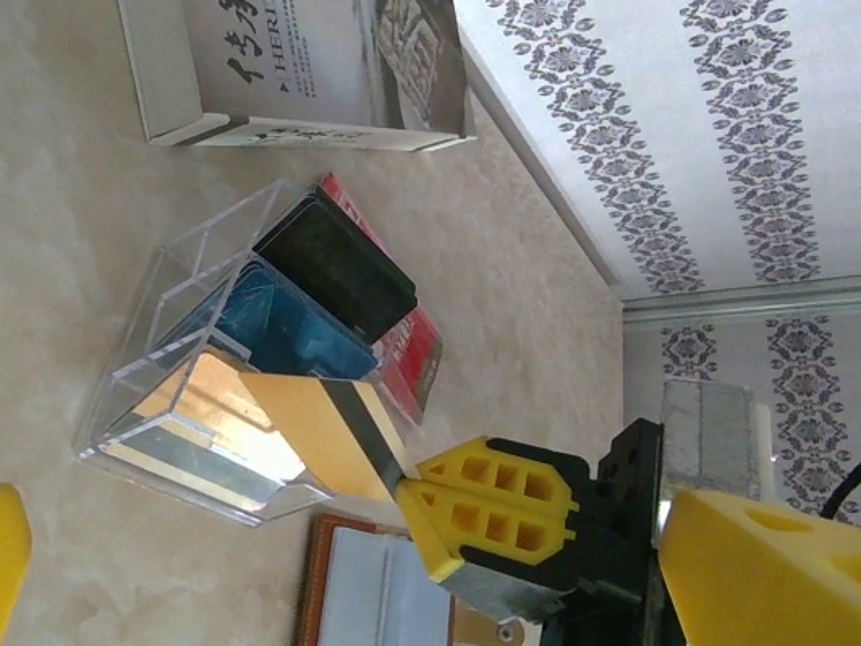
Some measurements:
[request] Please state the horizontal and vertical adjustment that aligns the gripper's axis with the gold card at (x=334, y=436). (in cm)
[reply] left: 0.3 centimeters; down: 8.2 centimeters
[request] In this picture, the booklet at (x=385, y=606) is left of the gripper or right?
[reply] right
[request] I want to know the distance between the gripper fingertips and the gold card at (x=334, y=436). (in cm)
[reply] 14.6 centimeters
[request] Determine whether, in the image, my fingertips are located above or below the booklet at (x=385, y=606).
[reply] above
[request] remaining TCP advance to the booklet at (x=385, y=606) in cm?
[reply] 17.6 centimeters
